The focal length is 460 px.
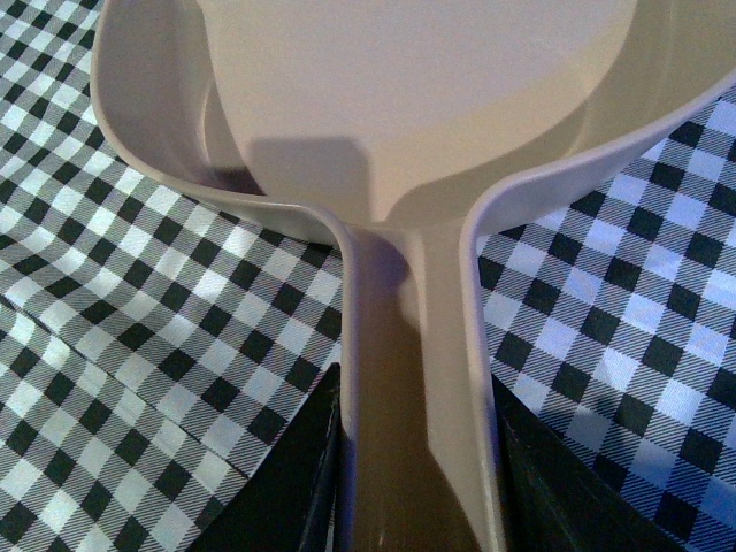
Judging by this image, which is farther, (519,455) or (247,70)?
(247,70)

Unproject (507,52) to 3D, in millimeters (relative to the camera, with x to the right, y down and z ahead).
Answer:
(53, -88, 174)

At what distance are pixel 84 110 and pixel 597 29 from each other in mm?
220

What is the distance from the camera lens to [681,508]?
0.128 m

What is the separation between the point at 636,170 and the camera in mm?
161

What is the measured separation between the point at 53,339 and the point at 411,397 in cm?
14.6

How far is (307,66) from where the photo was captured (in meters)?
0.189

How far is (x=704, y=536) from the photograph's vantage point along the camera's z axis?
0.413ft

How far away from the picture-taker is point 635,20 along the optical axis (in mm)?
161

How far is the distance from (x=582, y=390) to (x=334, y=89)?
14.4 cm

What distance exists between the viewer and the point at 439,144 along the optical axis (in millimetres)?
169

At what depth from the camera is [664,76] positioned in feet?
0.469

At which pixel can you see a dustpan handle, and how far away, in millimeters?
(414, 381), 98 millimeters

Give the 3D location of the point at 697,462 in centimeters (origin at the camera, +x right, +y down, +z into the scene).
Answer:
(9.5, 5.2, 13.1)

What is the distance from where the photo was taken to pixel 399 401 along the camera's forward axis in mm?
97

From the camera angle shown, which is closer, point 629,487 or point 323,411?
point 323,411

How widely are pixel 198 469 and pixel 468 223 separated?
11.8 cm
